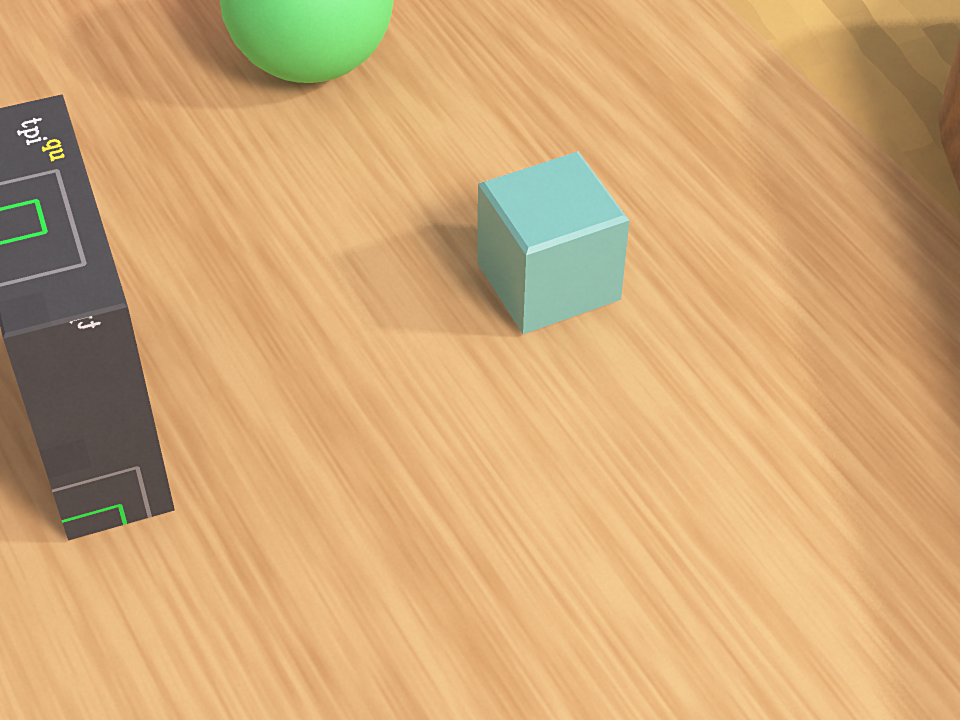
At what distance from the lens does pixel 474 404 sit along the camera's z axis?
0.476m

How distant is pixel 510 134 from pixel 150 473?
18.0 cm

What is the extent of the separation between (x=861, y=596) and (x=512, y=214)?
141 millimetres

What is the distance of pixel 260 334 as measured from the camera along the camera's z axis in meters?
0.492

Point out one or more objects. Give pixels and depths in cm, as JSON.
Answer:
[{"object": "block", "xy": [551, 241], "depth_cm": 46.7}]

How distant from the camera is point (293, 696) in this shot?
41.6cm

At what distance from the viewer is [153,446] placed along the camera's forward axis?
428mm

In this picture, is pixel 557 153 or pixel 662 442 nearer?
pixel 662 442

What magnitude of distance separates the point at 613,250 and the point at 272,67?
0.136 meters

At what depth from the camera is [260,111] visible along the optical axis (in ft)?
1.820

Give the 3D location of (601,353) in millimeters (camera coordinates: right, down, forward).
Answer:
(35, -2, 488)

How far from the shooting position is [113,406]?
411 mm

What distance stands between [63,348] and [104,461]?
45 millimetres

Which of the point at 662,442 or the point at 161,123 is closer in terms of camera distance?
the point at 662,442

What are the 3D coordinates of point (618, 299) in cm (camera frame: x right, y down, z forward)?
(4.1, -1.8, 49.9)

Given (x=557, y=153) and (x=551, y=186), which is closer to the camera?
(x=551, y=186)

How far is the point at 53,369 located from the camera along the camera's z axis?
1.295ft

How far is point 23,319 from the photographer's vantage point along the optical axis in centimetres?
38.4
